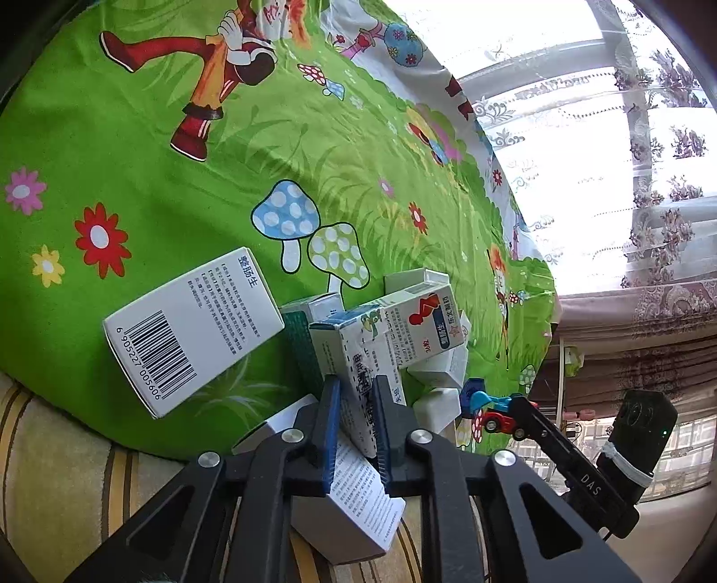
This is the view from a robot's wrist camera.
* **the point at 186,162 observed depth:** 12.0 centimetres.
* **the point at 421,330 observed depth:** 16.1 centimetres.
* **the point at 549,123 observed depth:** 42.6 centimetres.
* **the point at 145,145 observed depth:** 9.6 centimetres.
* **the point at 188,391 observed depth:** 8.2 centimetres.
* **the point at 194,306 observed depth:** 8.7 centimetres.
